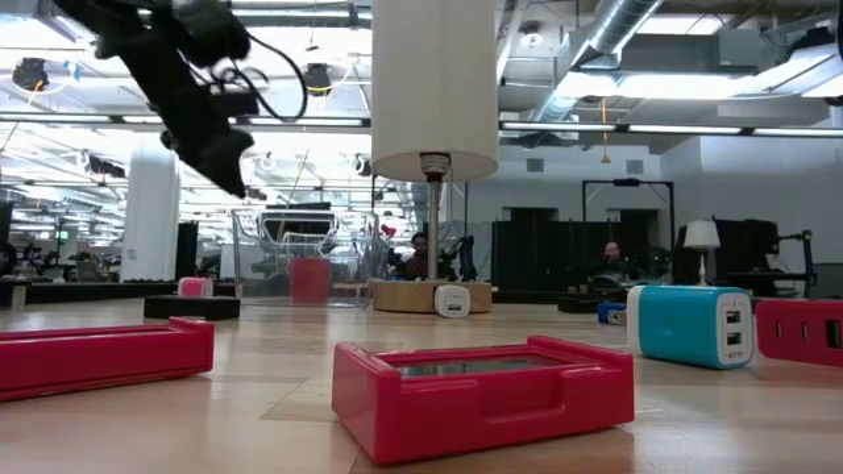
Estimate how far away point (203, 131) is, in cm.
51.2
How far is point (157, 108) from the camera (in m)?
0.485
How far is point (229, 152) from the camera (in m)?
0.477
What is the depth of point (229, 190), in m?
0.559
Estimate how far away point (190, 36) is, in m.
0.481
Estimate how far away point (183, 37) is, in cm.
48.4
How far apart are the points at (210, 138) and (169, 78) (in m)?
0.078
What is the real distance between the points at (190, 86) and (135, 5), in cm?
8.8
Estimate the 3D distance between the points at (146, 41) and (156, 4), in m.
0.041
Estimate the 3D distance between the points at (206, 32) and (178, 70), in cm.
5.4
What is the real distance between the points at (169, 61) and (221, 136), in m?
0.098
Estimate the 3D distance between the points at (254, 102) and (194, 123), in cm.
8.1
